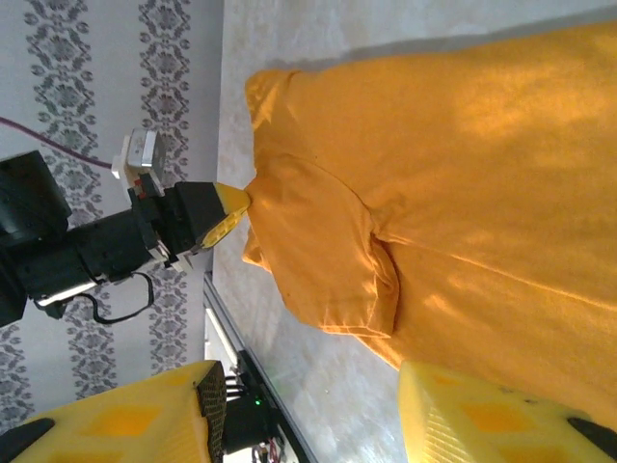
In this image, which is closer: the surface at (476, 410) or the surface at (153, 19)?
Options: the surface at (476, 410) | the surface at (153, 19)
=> the surface at (476, 410)
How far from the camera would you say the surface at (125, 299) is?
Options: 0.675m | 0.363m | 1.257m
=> 0.675m
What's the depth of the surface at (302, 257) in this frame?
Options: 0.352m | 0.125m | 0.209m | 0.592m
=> 0.352m
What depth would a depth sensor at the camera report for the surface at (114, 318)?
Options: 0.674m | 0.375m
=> 0.674m
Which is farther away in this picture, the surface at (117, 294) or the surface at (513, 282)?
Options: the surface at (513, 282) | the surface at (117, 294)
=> the surface at (117, 294)
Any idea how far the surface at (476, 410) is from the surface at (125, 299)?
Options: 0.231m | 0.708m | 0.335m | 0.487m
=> 0.708m
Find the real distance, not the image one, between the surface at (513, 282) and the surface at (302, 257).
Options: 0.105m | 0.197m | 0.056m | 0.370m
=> 0.197m
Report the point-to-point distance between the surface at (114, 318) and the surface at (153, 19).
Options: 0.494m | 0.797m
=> 0.494m
